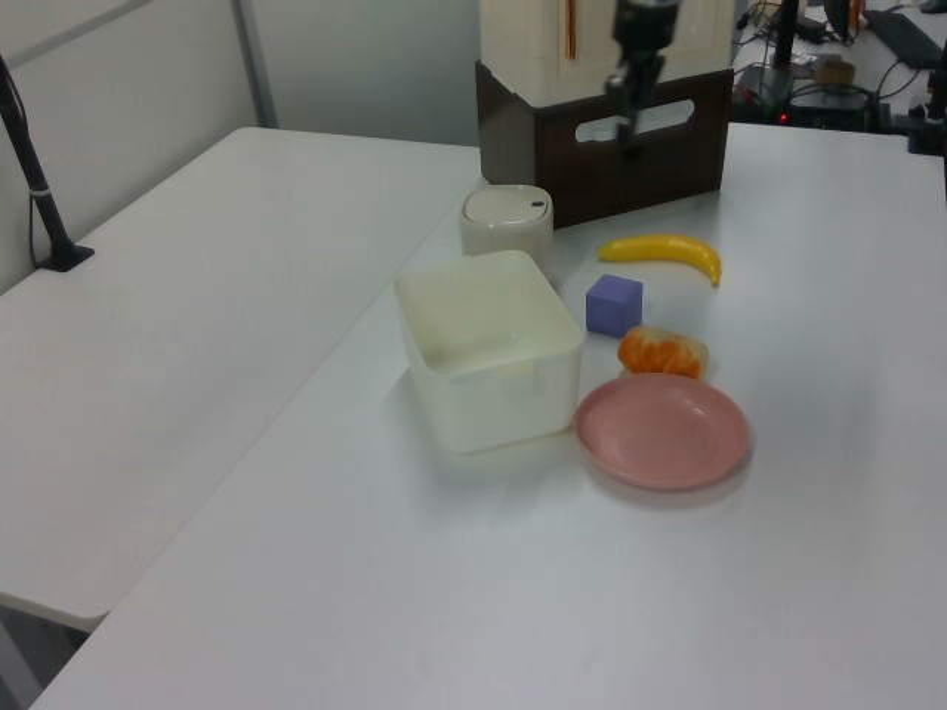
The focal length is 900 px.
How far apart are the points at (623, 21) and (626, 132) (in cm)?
14.5
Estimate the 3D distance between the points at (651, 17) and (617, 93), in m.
0.094
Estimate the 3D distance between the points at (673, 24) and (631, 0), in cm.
5.9
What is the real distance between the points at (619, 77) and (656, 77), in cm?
9.6
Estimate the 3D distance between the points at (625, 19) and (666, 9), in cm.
4.9
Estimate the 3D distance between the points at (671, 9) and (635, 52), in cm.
6.1
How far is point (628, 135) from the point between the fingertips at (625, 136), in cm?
1.5
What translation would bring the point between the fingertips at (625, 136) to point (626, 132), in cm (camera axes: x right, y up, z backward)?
-0.2, 0.0, 2.3
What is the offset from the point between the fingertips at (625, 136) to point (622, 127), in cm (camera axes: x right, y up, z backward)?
-0.8, 0.6, 2.4
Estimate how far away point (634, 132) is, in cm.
117.0
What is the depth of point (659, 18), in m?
1.040
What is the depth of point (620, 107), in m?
1.121
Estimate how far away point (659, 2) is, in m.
1.021
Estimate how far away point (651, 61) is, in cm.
110.9
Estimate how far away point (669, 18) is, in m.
1.045
